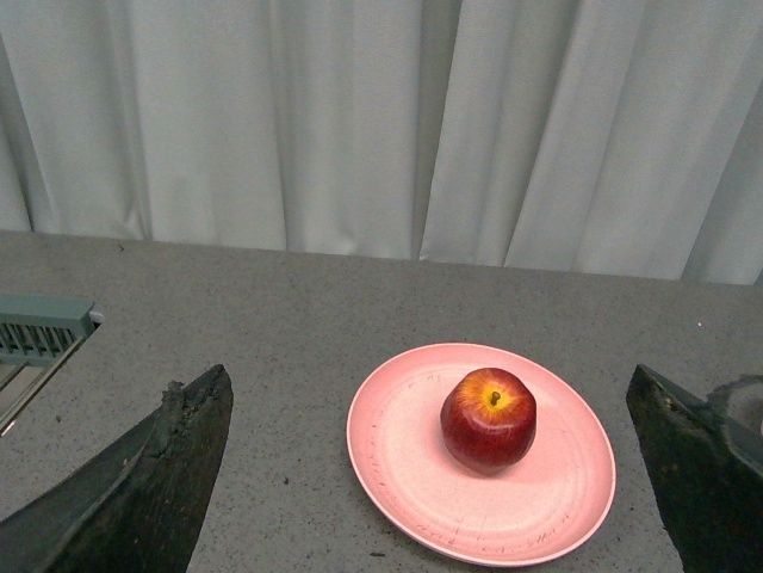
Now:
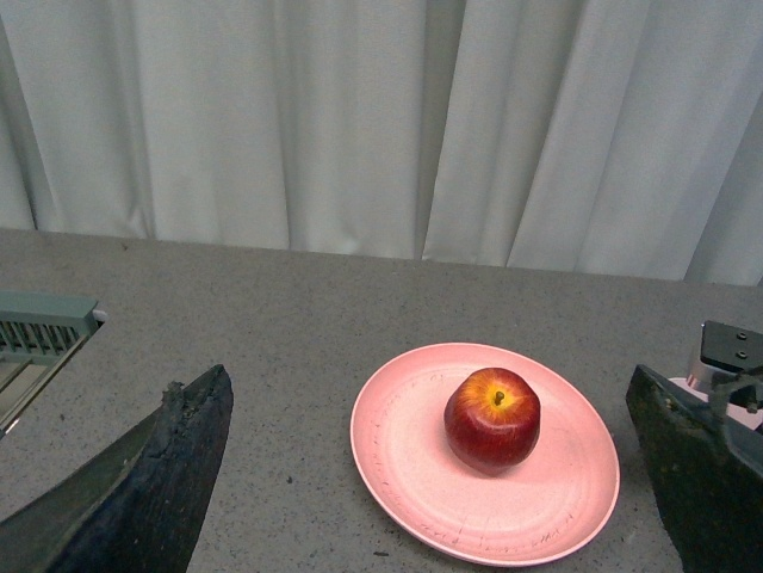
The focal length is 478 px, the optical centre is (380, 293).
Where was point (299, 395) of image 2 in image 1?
[296, 396]
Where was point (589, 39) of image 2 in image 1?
[585, 39]
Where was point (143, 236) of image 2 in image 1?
[140, 238]
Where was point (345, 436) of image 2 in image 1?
[341, 437]
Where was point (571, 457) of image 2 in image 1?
[568, 457]
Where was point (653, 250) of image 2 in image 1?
[650, 249]
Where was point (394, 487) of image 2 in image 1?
[390, 488]
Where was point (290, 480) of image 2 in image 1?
[286, 481]
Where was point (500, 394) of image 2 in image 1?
[496, 394]
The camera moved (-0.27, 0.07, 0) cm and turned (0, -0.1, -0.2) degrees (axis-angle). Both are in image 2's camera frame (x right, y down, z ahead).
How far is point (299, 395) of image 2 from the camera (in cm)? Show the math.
In image 1: (296, 396)
Lens distortion: small
Without the rotation = (296, 396) rotated by (0, 0.1, 0.2) degrees = (297, 396)
Parallax in x = 297 - 299 = -2 px, too small to triangulate
Depth ≈ 47.6 cm
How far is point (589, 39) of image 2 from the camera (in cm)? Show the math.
In image 1: (585, 39)
Lens distortion: small
Without the rotation = (585, 39) rotated by (0, 0.1, 0.2) degrees = (587, 40)
Parallax in x = 587 - 589 = -2 px, too small to triangulate
Depth ≈ 52.9 cm
